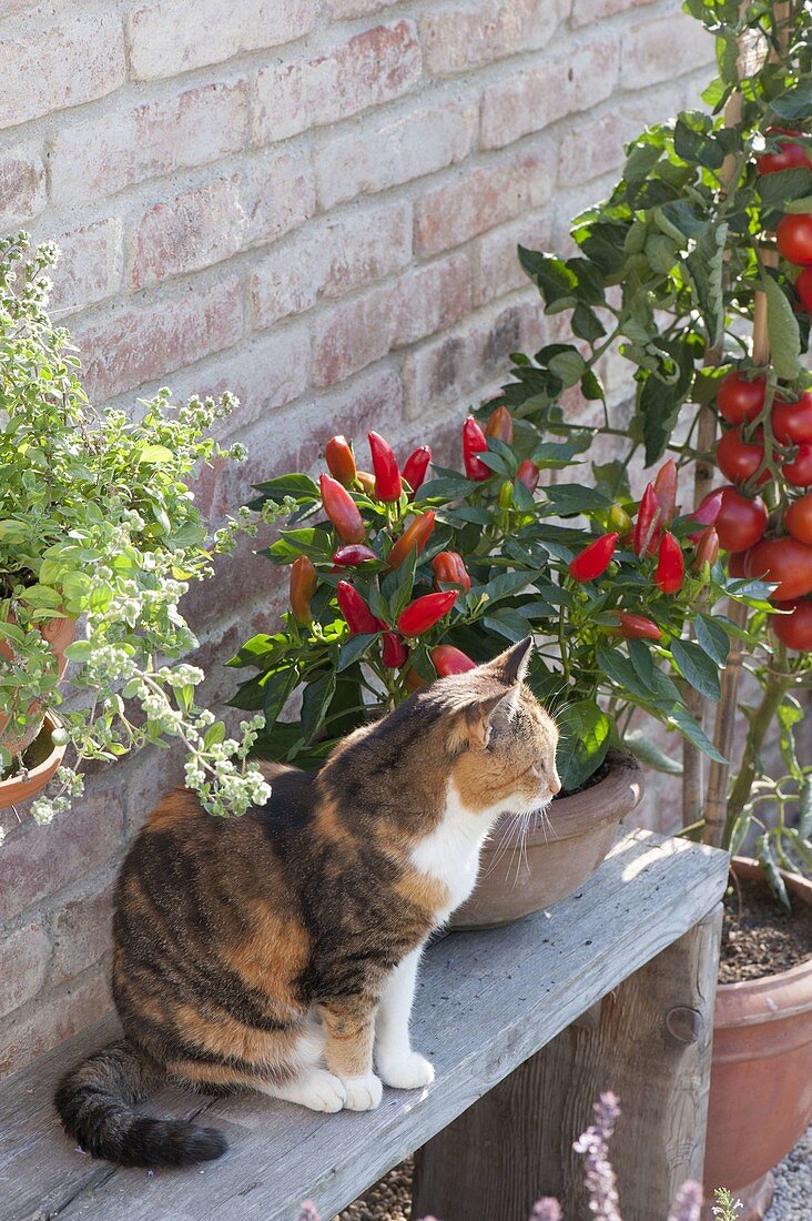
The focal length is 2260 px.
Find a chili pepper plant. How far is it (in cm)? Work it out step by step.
Pixel: (486, 593)
Edges: (292, 593), (764, 593)
Size in pixels = 764 - 292 = 472 px
Real size: about 39.1 cm
Distance from the camera = focal length * real size / size in pixels = 2260 * 39.1 / 472 = 187.2 cm
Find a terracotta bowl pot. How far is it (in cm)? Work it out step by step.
Pixel: (549, 849)
Edges: (452, 927), (640, 773)
Size in pixels = sqrt((640 - 452)^2 + (927 - 773)^2) = 243 px
Real size: about 20.2 cm
Distance from the camera = focal length * real size / size in pixels = 2260 * 20.2 / 243 = 187.9 cm
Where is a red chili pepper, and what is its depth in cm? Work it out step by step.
Pixel: (649, 523)
Edges: (641, 554), (651, 484)
Size in pixels = sqrt((651 - 641)^2 + (554 - 484)^2) = 71 px
Real size: about 5.9 cm
Distance from the camera = focal length * real size / size in pixels = 2260 * 5.9 / 71 = 187.8 cm
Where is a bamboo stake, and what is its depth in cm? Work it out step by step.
Pixel: (701, 493)
Edges: (689, 823), (731, 97)
Size in pixels = sqrt((731 - 689)^2 + (823 - 97)^2) = 727 px
Real size: about 74.2 cm
Distance from the camera = focal length * real size / size in pixels = 2260 * 74.2 / 727 = 230.7 cm
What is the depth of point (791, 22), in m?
2.021
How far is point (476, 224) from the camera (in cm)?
224.3
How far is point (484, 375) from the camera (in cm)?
231.8
